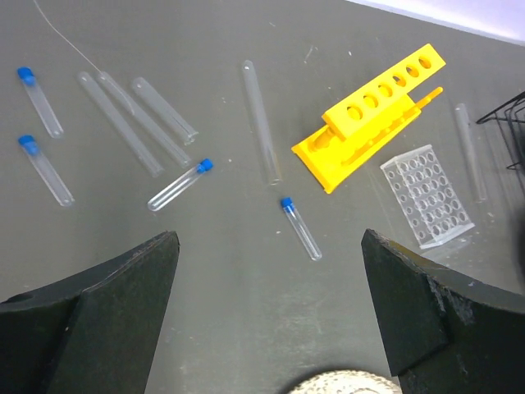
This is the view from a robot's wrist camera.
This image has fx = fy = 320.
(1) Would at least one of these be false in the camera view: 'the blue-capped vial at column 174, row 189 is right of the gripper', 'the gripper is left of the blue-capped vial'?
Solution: yes
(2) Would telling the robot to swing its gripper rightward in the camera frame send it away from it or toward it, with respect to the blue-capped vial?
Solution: away from it
